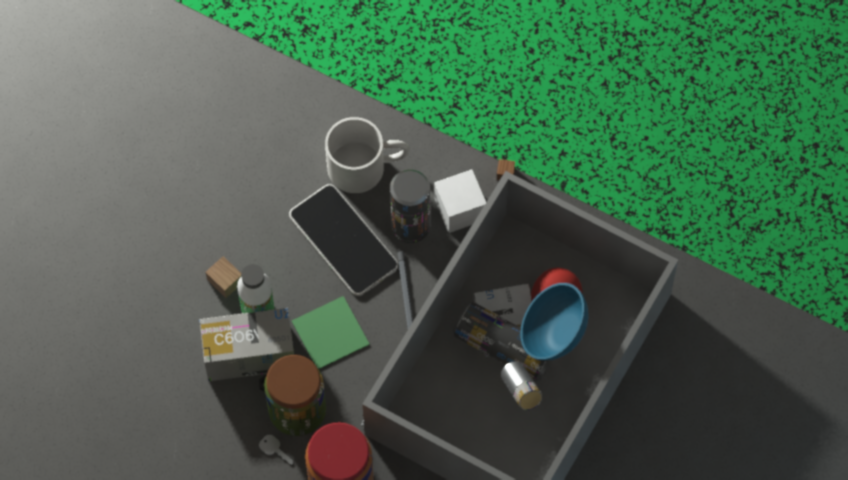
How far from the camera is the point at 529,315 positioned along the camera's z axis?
3.69 metres

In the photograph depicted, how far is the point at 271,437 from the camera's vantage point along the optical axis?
12.178ft

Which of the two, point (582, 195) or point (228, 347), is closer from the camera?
point (228, 347)

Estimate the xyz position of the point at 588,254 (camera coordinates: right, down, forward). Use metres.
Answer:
(0.224, 0.020, 3.806)

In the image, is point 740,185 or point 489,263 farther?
point 740,185

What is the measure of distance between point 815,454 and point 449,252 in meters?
0.56

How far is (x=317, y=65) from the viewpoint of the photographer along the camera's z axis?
4913mm

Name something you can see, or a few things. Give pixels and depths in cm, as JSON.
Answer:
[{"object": "block", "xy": [459, 200], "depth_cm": 378.9}, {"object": "pencil", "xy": [405, 288], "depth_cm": 379.0}]

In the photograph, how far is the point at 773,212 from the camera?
4798mm

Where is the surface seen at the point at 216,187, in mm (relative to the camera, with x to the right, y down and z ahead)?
(-286, -72, 3859)

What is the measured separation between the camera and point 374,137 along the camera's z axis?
383.5 cm

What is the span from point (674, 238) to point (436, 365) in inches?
44.13

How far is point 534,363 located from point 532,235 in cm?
22.3

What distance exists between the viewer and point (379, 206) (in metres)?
3.85

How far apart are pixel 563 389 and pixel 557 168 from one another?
1.14 meters

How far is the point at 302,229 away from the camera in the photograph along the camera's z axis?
150.57 inches

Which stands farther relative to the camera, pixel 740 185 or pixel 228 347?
pixel 740 185

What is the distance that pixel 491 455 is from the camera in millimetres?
3701
